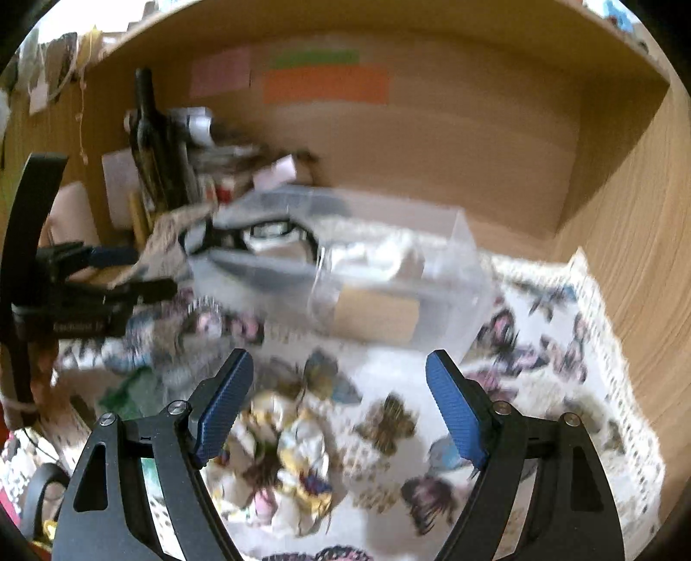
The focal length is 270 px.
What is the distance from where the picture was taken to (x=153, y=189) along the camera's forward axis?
0.945 ft

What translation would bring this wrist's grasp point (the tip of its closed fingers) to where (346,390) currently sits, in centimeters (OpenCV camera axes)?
(0.5, 3.9, 5.4)

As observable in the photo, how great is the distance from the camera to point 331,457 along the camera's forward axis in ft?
0.466

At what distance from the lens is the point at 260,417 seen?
14.5cm

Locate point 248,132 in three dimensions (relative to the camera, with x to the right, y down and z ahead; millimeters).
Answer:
(-160, -274, 397)

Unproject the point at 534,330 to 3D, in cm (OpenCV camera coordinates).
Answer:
(19.8, 4.4, 21.5)

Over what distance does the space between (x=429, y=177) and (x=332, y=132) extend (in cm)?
16.6

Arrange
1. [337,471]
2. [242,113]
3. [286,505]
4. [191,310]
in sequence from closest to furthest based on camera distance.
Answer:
[286,505]
[337,471]
[191,310]
[242,113]

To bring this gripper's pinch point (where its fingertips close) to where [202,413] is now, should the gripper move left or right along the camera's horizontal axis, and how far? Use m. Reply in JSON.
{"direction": "left", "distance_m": 0.041}

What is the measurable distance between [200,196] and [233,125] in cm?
15.8

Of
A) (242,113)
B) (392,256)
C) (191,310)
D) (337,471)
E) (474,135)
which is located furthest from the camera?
(242,113)

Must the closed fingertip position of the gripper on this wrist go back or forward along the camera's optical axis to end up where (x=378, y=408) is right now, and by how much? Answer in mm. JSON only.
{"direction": "forward", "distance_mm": 43}

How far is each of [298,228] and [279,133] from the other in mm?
230

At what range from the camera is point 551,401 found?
0.158m

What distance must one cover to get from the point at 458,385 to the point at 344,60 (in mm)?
428

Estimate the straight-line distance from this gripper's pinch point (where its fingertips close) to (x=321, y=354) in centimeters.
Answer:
8.3

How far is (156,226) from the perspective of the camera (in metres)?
0.314

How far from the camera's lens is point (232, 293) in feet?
0.730

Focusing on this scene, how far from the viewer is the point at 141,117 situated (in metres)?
0.236

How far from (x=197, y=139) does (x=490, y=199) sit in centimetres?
45.4

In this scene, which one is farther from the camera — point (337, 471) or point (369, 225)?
point (369, 225)

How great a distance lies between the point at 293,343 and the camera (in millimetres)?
217

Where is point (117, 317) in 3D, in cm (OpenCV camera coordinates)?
(-12.6, 1.8, 11.2)

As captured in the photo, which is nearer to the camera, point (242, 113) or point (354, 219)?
point (354, 219)

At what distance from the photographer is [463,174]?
34.8 cm

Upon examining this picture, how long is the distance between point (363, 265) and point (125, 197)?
1.441 ft

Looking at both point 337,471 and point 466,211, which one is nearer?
point 337,471
